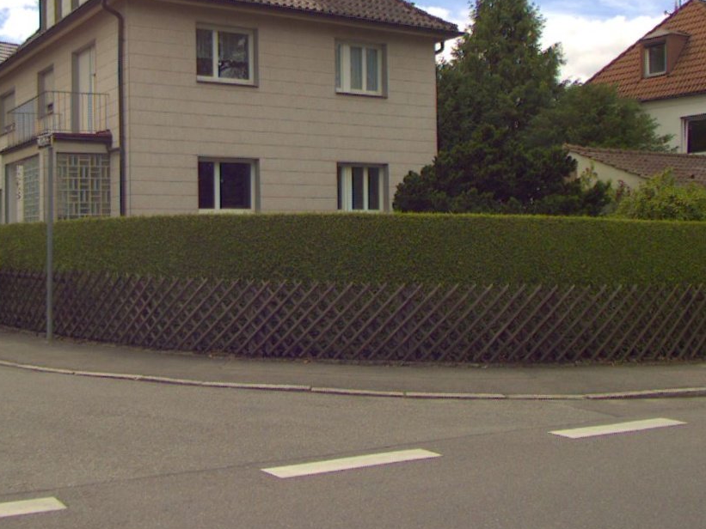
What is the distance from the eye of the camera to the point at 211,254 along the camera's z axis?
11.1m

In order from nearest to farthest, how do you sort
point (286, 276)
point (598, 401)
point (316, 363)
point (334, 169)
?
point (598, 401) < point (316, 363) < point (286, 276) < point (334, 169)

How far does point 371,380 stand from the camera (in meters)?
9.48

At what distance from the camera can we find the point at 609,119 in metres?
28.9

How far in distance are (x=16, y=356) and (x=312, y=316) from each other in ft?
12.6

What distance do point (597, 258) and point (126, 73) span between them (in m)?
9.92

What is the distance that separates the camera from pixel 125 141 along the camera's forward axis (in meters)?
16.9

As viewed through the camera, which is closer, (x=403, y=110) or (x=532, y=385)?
(x=532, y=385)

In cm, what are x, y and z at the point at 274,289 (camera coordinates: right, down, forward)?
(-102, 32, 1098)

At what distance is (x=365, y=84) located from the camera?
21.2m

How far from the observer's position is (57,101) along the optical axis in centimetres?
1993

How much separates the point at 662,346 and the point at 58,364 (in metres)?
7.57

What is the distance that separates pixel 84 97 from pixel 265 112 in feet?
14.0

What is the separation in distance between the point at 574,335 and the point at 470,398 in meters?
3.23

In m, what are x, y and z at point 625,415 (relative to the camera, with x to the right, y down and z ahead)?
(2.41, 1.31, 8.40)

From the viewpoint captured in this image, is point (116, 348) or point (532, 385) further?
point (116, 348)

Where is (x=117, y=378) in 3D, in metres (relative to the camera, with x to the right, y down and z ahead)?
(-2.63, 1.24, 9.27)

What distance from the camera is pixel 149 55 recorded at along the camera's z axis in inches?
673

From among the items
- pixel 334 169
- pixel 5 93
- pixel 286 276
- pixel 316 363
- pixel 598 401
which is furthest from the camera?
pixel 5 93

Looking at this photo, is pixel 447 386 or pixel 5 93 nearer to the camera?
pixel 447 386

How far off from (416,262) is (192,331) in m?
3.05

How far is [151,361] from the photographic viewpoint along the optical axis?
1021 centimetres

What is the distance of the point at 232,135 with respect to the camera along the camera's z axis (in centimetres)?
1841
